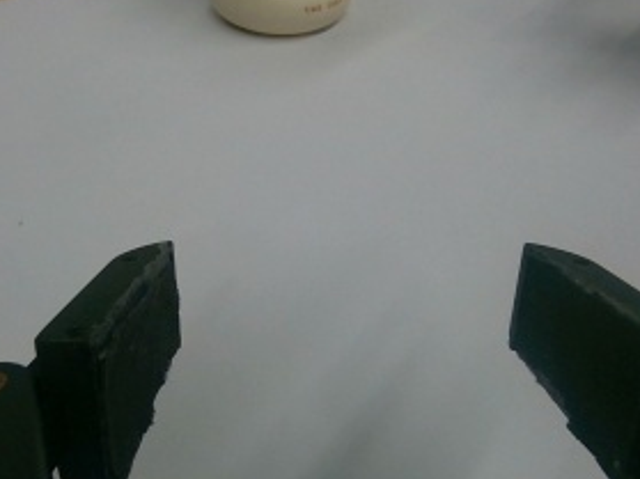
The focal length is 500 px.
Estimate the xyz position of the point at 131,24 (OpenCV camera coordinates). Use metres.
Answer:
(-0.130, -0.149, 0.340)

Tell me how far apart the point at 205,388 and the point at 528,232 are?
0.16 meters

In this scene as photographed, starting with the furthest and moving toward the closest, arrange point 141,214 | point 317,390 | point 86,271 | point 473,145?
point 473,145, point 141,214, point 86,271, point 317,390

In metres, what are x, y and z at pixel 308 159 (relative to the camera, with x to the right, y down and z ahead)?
(-0.006, -0.042, 0.261)

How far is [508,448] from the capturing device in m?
0.17

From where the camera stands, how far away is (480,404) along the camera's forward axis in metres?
0.18

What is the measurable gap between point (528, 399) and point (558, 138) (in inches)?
6.64

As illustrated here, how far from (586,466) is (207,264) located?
158 millimetres

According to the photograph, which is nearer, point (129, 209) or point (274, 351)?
point (274, 351)

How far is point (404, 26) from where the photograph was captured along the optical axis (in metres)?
0.36

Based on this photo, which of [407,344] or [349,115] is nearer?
[407,344]

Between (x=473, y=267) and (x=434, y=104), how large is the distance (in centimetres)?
12.2

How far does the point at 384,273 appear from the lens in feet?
0.71

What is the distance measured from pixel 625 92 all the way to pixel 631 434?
1.053 feet

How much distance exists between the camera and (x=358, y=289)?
0.21m

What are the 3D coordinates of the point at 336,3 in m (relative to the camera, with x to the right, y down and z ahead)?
(0.011, -0.159, 0.336)

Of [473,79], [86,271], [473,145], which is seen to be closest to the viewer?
[86,271]

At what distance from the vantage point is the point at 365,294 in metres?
0.21

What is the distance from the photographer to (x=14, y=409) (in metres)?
0.06

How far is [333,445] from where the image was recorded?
0.543 ft

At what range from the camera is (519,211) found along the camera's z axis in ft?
0.81

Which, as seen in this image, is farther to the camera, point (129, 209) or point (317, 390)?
point (129, 209)

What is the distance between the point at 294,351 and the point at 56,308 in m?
0.10
